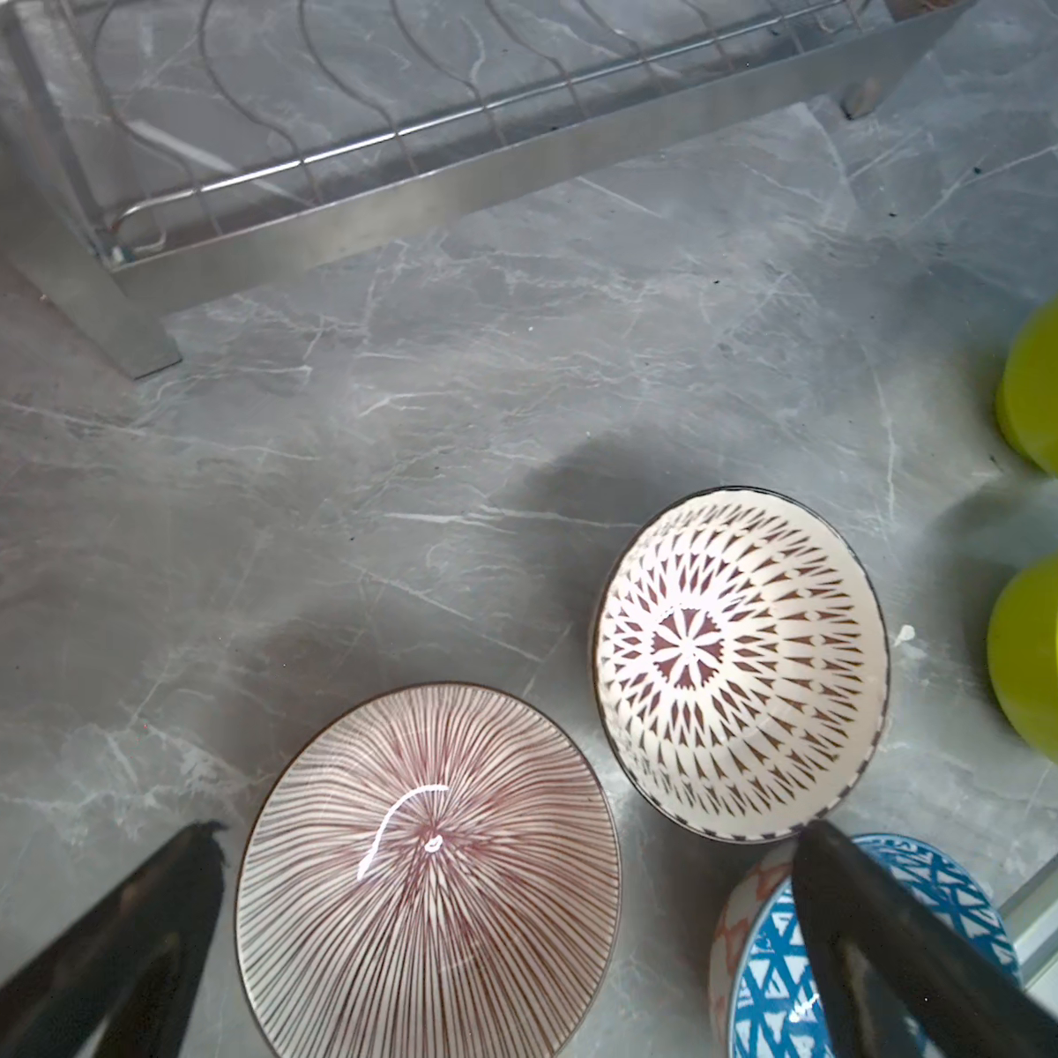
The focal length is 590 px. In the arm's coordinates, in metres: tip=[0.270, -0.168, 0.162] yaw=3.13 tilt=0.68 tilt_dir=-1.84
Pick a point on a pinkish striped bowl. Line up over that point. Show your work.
Pinkish striped bowl: pixel (426, 879)
Going straight down, the gripper lands at: (447, 735)
Offset right in the picture ≈ -0.004 m
Offset up in the picture ≈ -0.049 m
Picture right, in the arm's axes = (cos(yaw), sin(yaw)) = (cos(3.13), sin(3.13)) = (-1.000, 0.012)
Picture up, in the arm's axes = (-sin(yaw), cos(yaw)) = (-0.012, -1.000)
Move = offset right × picture right + offset up × picture up = -0.004 × (-1.000, 0.012) + (-0.049) × (-0.012, -1.000) = (0.005, 0.049) m
Target = tip + move = (0.270, -0.168) + (0.005, 0.049) = (0.275, -0.119) m
Length of the move = √(0.005² + 0.049²) = 0.049 m
Lined up already (within 0.02 m)? 0.049 ≥ 0.02, so no
